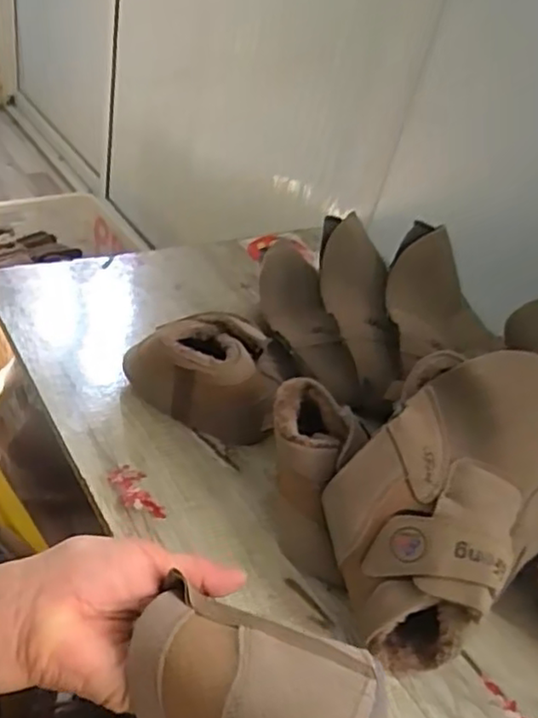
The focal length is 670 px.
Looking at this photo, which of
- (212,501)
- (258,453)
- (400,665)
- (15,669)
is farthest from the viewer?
(258,453)

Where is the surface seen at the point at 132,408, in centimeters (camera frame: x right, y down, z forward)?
(-14.7, 5.4, 70.8)

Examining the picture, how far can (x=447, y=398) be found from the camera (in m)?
0.548

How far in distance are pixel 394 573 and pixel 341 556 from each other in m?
0.042

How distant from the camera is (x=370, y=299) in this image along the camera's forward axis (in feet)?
2.457

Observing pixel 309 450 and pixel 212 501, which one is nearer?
pixel 309 450

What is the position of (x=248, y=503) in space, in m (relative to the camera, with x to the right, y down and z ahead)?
(-0.021, 0.142, 0.642)

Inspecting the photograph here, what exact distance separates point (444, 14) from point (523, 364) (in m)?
0.709

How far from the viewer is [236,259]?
1.027 m

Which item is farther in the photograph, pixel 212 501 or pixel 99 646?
pixel 212 501

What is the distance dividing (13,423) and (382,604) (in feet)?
2.567

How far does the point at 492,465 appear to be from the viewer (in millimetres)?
542

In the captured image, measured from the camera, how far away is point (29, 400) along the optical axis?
1.087 meters

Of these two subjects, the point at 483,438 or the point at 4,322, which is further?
the point at 4,322

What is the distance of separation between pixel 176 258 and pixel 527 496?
1.861ft

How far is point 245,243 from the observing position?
1056 mm

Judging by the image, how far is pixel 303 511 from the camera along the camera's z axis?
22.26 inches

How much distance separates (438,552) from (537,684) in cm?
16.7

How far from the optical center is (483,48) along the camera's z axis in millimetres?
1057

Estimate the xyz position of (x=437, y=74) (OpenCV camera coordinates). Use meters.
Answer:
(0.246, -0.419, 1.107)

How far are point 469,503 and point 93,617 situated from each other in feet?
1.063

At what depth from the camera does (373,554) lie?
0.505 m

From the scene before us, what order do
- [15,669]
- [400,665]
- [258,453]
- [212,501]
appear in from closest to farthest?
1. [15,669]
2. [400,665]
3. [212,501]
4. [258,453]
